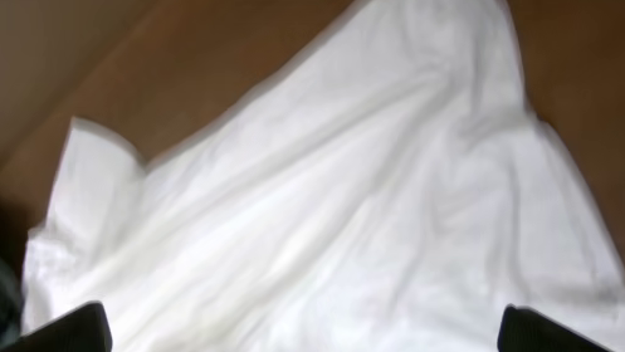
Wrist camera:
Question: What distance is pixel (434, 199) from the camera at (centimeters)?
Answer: 36.7 cm

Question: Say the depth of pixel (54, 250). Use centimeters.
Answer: 56.7 cm

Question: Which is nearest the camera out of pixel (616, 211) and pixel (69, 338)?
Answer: Pixel (69, 338)

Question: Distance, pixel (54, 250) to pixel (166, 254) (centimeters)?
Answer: 20.3 cm

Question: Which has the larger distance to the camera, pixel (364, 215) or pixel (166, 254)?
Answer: Pixel (166, 254)

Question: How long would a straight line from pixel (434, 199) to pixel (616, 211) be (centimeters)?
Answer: 13.8 cm

